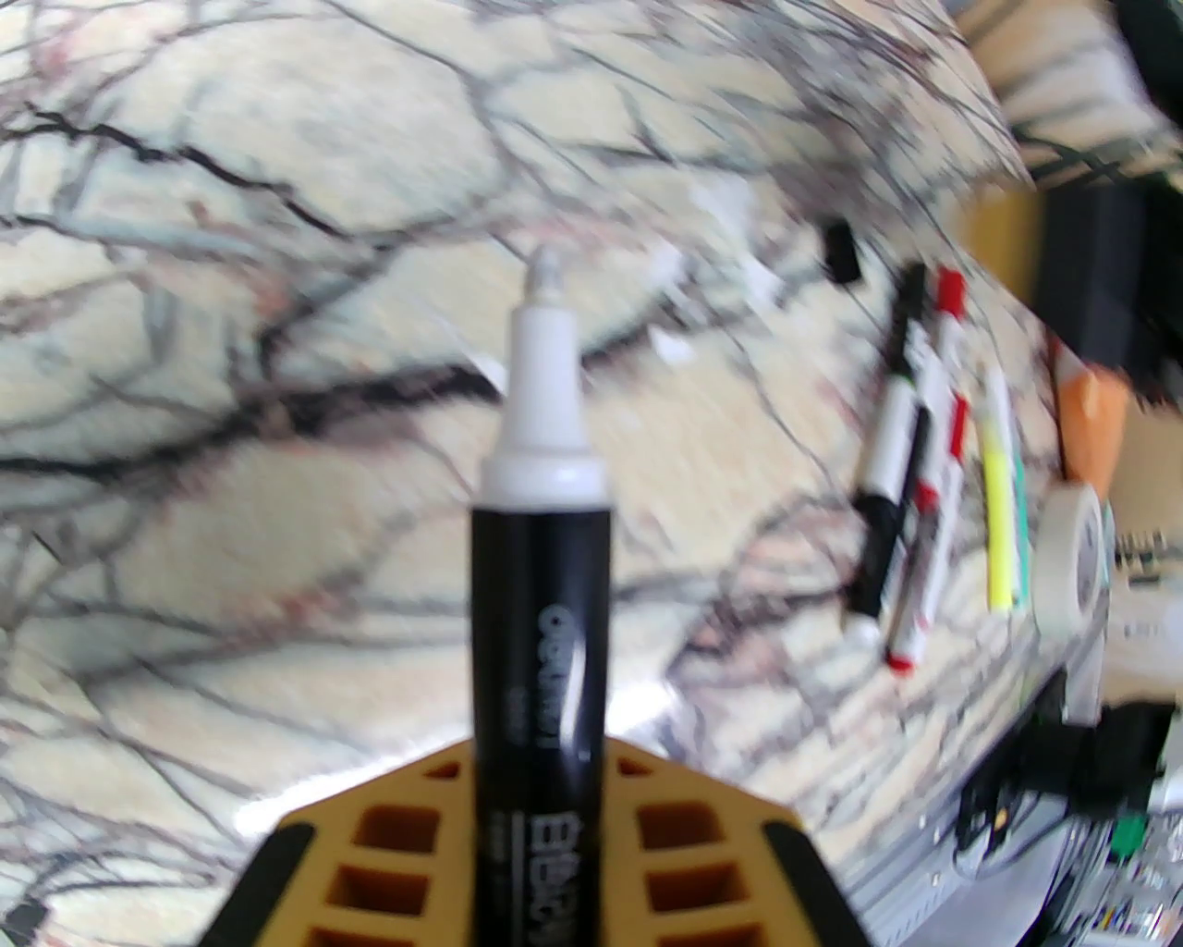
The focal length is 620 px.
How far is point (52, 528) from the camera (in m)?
0.12
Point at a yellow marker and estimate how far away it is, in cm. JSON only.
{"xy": [1000, 498], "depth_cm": 27.7}
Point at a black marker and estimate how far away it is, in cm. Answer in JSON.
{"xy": [543, 508], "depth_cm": 5.6}
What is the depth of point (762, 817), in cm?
6.1
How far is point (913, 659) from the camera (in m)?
0.22
